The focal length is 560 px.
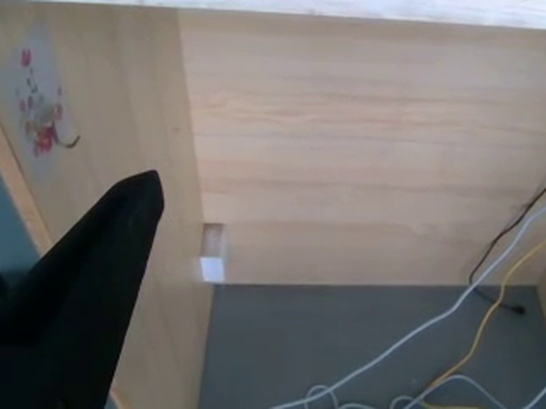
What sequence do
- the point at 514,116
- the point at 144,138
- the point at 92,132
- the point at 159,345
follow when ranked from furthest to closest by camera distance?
the point at 514,116 → the point at 159,345 → the point at 144,138 → the point at 92,132

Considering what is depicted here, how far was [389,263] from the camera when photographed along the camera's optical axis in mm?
1222

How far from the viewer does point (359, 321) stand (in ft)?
4.02

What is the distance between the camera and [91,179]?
0.49 metres

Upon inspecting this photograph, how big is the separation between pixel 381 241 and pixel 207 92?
1.593ft

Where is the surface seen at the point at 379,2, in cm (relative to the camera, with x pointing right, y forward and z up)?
(3.6, 19.0, 6.8)

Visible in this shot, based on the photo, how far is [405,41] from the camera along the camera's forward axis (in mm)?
827

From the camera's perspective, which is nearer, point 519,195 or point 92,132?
point 92,132

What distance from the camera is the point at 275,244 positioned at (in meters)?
1.18

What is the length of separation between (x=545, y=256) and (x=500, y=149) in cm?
35.8

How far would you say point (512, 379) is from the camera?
3.717ft

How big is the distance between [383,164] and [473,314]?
0.45 m

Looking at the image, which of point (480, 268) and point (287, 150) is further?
point (480, 268)

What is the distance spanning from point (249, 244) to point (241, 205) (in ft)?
0.39

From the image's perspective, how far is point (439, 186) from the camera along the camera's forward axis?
1.04 m

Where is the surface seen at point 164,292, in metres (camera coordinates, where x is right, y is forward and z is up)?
(-0.142, 0.791, -0.119)

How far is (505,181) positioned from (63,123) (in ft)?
2.74

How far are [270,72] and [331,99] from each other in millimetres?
108

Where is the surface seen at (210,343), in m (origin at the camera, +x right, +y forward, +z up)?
(-0.123, 1.199, -0.288)

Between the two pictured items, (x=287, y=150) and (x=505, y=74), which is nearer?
(x=505, y=74)

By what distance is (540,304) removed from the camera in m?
1.23

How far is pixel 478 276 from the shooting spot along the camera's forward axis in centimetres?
124.7

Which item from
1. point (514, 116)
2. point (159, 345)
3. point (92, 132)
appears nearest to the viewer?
point (92, 132)
